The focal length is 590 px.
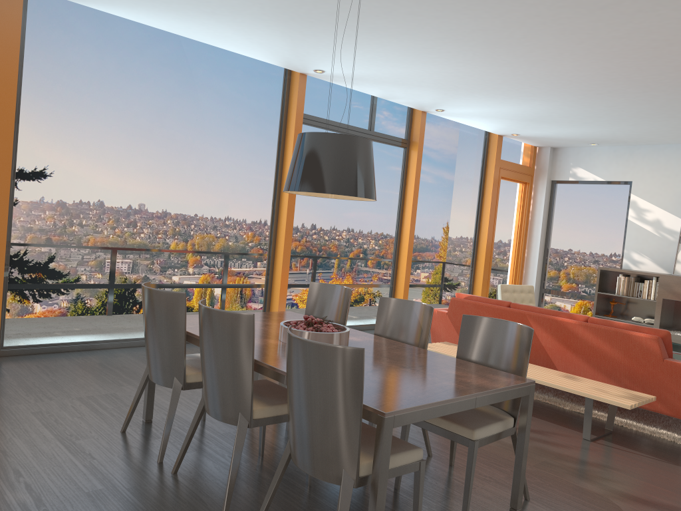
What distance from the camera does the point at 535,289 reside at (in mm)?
10540

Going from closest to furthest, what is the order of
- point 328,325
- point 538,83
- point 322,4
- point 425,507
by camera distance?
1. point 425,507
2. point 328,325
3. point 322,4
4. point 538,83

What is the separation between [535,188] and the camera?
34.7ft

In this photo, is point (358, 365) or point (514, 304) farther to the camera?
point (514, 304)

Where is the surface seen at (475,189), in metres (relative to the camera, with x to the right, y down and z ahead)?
(2.24, -1.01, 9.74)

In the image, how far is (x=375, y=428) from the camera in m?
2.84

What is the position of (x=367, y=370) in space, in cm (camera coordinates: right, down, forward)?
(14, 61, 302)

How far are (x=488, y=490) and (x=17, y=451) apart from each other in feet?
8.79

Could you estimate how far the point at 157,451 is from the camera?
349cm

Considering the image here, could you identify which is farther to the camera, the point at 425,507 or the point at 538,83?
the point at 538,83

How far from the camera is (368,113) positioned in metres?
7.93

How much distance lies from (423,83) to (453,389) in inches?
189

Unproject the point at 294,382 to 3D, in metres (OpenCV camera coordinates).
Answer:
(-0.19, 0.55, 2.46)

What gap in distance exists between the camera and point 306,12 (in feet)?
15.9

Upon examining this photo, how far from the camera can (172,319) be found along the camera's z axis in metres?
3.40

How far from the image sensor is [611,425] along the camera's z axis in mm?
4695

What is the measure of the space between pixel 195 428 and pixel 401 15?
3.46m

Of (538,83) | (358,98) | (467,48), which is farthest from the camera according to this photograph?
(358,98)

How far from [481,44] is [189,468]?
418 centimetres

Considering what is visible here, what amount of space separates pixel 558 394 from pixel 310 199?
143 inches

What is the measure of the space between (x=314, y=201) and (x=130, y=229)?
239 centimetres

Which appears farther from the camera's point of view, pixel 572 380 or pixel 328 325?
pixel 572 380

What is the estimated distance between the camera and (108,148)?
18.6 ft
